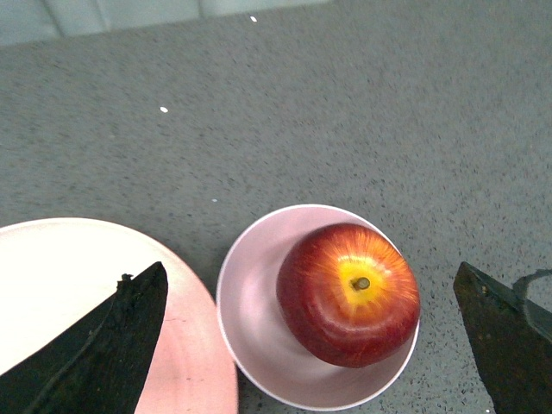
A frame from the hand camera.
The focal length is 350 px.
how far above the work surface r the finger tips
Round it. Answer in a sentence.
The drop is 15 cm.
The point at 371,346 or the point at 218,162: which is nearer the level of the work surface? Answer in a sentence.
It's the point at 218,162.
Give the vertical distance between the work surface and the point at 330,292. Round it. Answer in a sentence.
Its height is 7 cm.
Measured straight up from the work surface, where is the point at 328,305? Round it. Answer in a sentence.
It's 7 cm up.
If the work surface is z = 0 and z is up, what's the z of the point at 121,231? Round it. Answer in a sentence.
Its height is 3 cm.
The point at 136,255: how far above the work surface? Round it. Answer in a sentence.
Its height is 2 cm.
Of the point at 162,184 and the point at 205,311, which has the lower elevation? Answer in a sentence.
The point at 162,184 is lower.
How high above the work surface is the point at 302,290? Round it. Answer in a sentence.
Its height is 7 cm.
